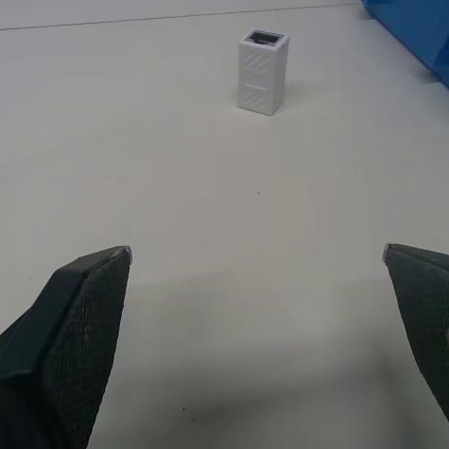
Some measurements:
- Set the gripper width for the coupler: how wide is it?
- The span of the coupler from edge to edge is 2.5 centimeters.
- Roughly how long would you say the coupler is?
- The estimated length of the coupler is 4.0 centimeters.
